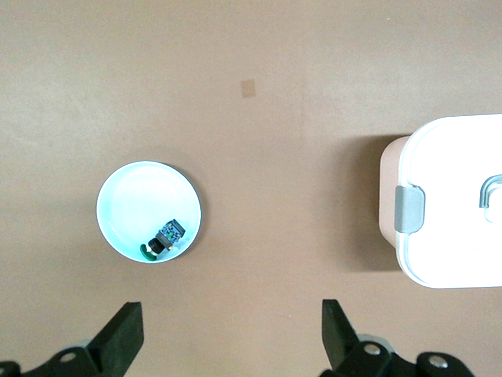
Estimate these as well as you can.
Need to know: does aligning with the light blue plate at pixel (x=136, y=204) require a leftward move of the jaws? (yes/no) Yes.
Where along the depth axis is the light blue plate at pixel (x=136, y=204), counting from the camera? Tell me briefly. 55.5 centimeters, roughly.
